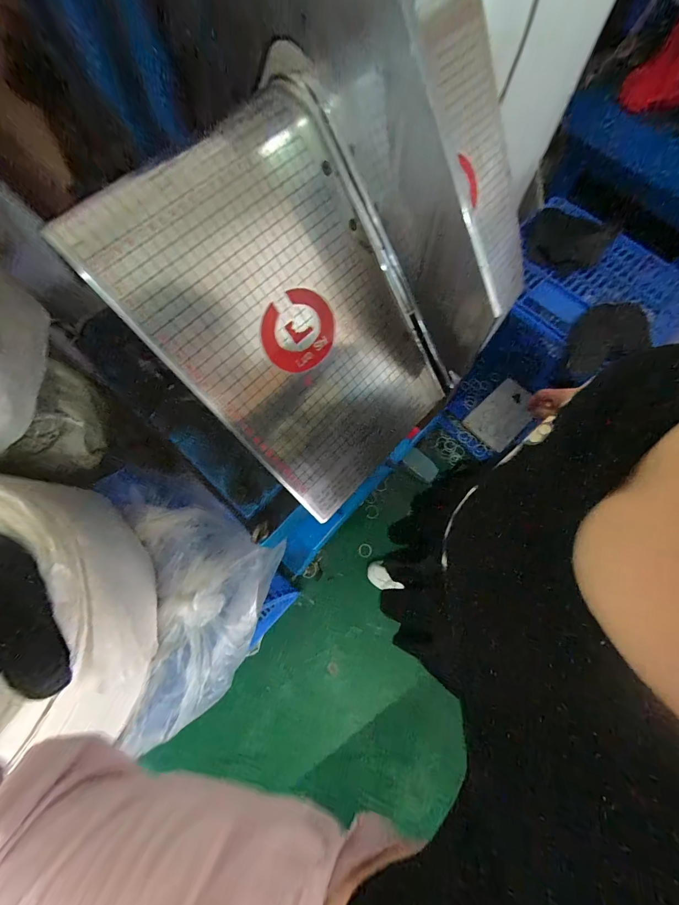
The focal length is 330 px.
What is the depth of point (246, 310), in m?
0.336
